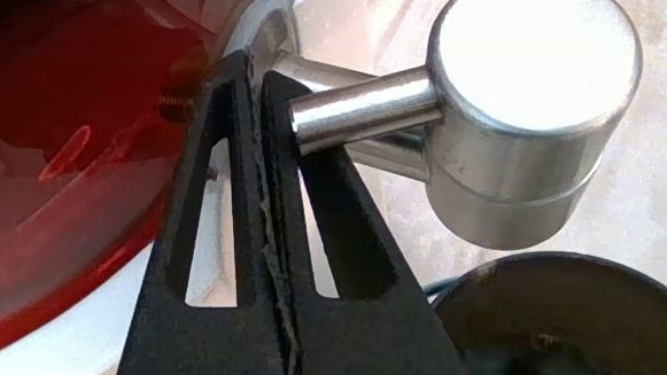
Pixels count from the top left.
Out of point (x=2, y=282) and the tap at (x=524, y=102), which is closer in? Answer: the tap at (x=524, y=102)
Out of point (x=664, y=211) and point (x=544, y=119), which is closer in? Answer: point (x=544, y=119)
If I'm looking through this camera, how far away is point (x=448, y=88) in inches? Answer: 3.8 inches
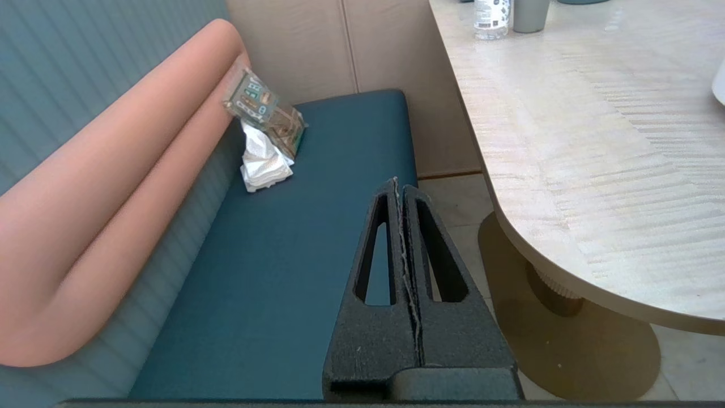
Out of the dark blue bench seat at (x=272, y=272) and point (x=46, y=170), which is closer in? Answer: point (x=46, y=170)
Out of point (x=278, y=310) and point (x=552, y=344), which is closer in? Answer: point (x=278, y=310)
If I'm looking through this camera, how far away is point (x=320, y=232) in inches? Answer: 32.9 inches
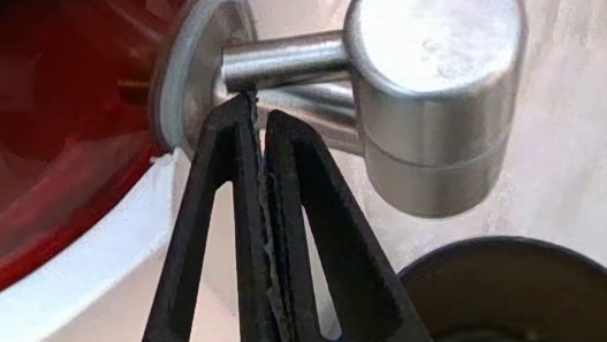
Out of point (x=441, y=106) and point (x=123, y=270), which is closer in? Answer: point (x=441, y=106)
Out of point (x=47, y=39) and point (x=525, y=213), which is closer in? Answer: point (x=47, y=39)
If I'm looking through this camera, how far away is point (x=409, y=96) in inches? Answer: 4.0 inches
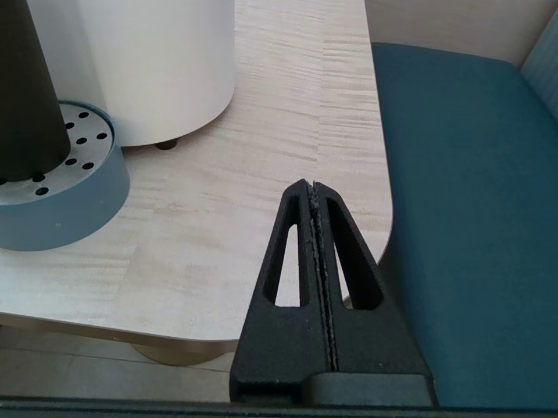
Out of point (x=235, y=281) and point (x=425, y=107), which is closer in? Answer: point (x=235, y=281)
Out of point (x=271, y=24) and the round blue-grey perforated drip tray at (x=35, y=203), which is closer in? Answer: the round blue-grey perforated drip tray at (x=35, y=203)
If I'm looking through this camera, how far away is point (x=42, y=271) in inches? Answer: 9.9 inches
